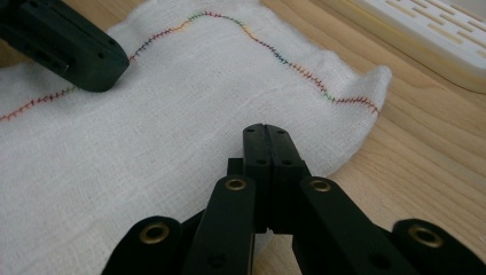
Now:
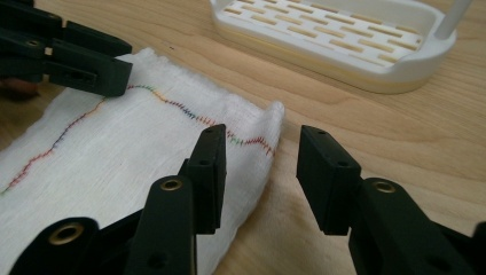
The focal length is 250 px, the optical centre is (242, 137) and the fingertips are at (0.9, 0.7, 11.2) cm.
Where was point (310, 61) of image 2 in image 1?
[403, 39]
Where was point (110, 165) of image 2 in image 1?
[201, 84]
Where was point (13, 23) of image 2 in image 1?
out of view
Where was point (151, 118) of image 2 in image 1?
[243, 51]
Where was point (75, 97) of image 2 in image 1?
[160, 9]
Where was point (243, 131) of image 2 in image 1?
[336, 90]
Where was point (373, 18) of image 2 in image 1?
[473, 14]
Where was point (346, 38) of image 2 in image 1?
[446, 26]
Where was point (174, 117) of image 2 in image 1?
[266, 57]
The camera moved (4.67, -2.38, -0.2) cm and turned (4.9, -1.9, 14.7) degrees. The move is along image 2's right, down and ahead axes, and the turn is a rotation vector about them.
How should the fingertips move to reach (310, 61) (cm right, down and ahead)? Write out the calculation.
In image 1: (403, 39)
Lens distortion: small
Without the rotation = (403, 39) rotated by (-4.9, 1.9, -14.7) degrees = (382, 23)
Disparity in x = 382 - 310 = 72 px
Pixels from centre = 382 - 242 = 140 px
Depth = (focal length × move right - pixels from centre × move ahead) / disparity = (250 × 4.67 - 140 × (-0.2)) / 72 = (1167.5 - (-28)) / 72 = 1195.5 / 72 = 16.6 cm
Right of the camera = (x - centre x) × depth / focal length = (310 - 242) × 16.6 / 250 = 4.5 cm
Down from the camera = (y - centre y) × depth / focal length = (61 - 137) × 16.6 / 250 = -5.0 cm
From the fingertips = (right, down, depth) - fingertips = (4.5, -5.0, 16.6) - (0.9, 0.7, 11.2) = (3.6, -5.7, 5.4) cm
If I closed now, would that point be between the fingertips? no
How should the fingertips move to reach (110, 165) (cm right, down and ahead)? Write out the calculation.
In image 1: (201, 84)
Lens distortion: small
Without the rotation = (201, 84) rotated by (-4.9, 1.9, -14.7) degrees = (201, 117)
Disparity in x = 201 - 110 = 91 px
Pixels from centre = 201 - 242 = -41 px
Depth = (focal length × move right - pixels from centre × move ahead) / disparity = (250 × 4.67 - (-41) × (-0.2)) / 91 = (1167.5 - 8.2) / 91 = 1159.3 / 91 = 12.7 cm
Right of the camera = (x - centre x) × depth / focal length = (110 - 242) × 12.7 / 250 = -6.7 cm
Down from the camera = (y - centre y) × depth / focal length = (165 - 137) × 12.7 / 250 = 1.4 cm
From the fingertips = (right, down, depth) - fingertips = (-6.7, 1.4, 12.7) - (0.9, 0.7, 11.2) = (-7.6, 0.7, 1.5) cm
If I closed now, would that point be between the fingertips? no
